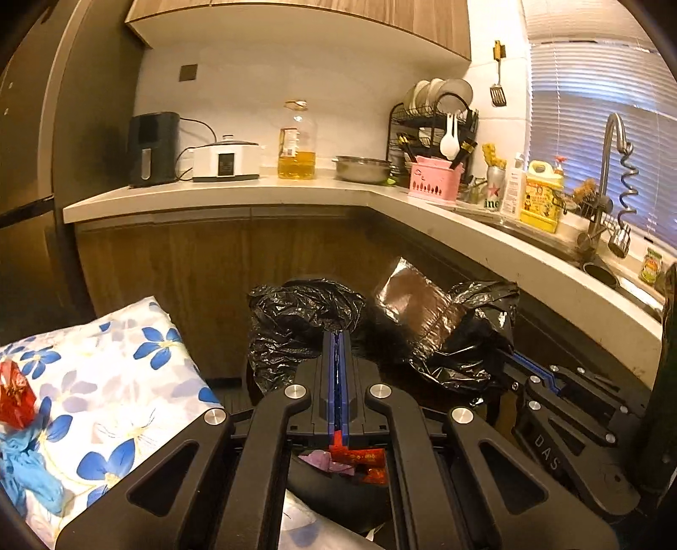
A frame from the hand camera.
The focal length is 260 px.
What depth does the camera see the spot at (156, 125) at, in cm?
70.5
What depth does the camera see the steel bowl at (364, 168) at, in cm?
103.6
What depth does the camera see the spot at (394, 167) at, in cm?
109.0
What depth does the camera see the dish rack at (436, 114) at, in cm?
86.7
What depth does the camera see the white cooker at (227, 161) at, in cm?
78.7
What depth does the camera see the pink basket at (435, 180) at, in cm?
70.5
